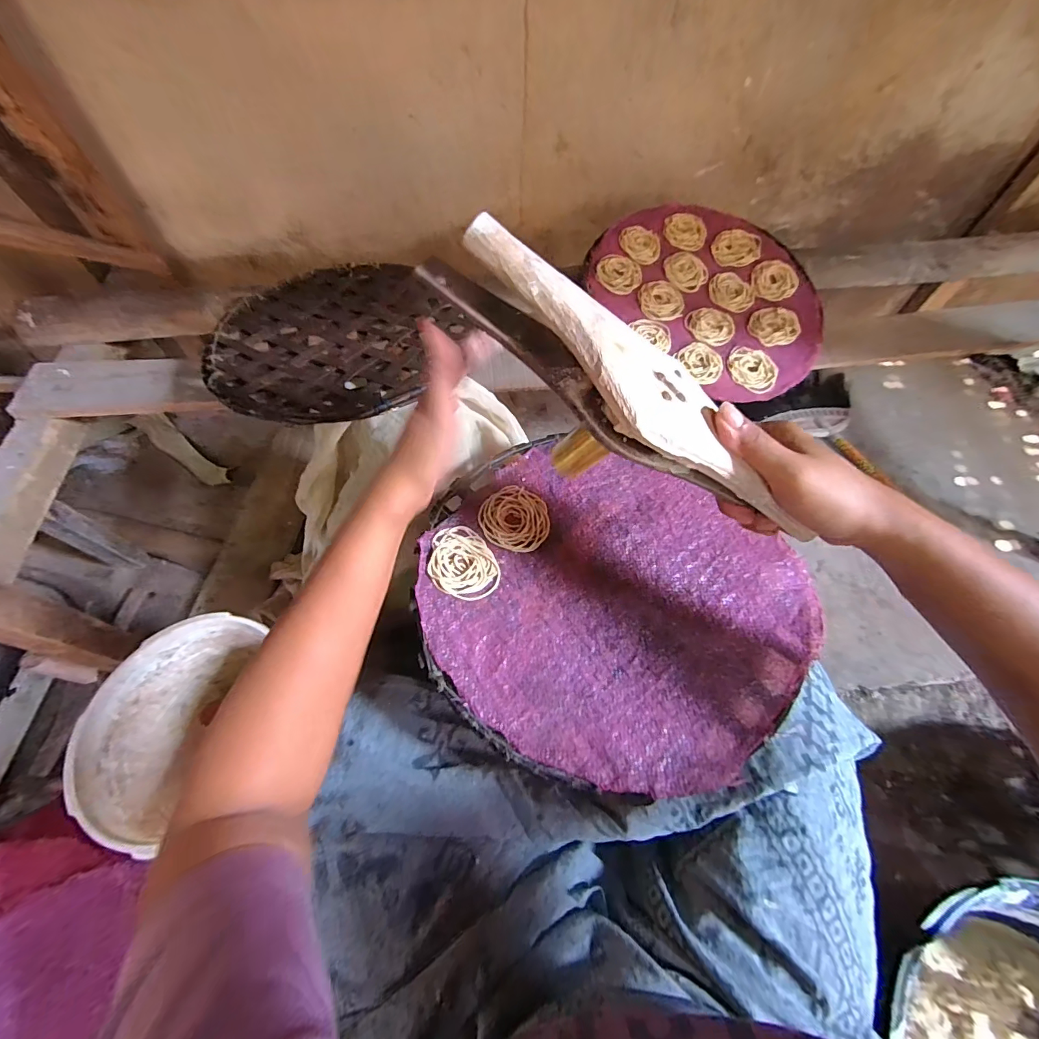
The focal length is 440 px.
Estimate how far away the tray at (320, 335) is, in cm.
55.9
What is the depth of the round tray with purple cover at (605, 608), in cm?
41.3
